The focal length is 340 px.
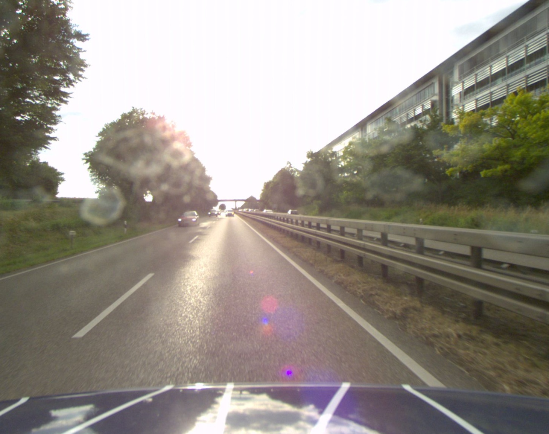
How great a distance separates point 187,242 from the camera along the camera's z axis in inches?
651

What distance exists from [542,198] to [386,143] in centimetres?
2353

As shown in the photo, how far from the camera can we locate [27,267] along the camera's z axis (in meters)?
9.50

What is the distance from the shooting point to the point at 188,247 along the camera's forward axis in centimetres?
1439

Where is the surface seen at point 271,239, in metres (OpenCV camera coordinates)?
(-0.32, 1.12, 17.30)

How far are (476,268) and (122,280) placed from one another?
30.2ft

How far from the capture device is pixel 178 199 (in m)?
67.2

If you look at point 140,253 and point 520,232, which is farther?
point 520,232

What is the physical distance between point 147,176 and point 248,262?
32364 millimetres

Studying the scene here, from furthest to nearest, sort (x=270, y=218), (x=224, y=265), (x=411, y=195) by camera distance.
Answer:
(x=411, y=195) → (x=270, y=218) → (x=224, y=265)

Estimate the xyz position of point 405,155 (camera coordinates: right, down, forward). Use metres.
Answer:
(13.83, -6.73, 39.80)

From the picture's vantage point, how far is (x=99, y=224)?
24.7 m

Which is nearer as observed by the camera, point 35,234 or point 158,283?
point 158,283

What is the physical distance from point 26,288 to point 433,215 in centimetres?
2979

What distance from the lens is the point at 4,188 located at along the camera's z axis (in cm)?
2323

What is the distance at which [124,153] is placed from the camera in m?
29.6

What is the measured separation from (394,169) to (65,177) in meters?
36.1

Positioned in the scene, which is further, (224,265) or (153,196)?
(153,196)

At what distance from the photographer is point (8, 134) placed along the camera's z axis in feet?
38.4

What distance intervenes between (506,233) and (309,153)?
43737mm

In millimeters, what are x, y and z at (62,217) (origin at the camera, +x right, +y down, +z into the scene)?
(-14325, 44, 21204)

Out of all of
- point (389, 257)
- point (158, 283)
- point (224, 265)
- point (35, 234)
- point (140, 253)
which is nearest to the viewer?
point (389, 257)

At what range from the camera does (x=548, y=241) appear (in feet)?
60.9
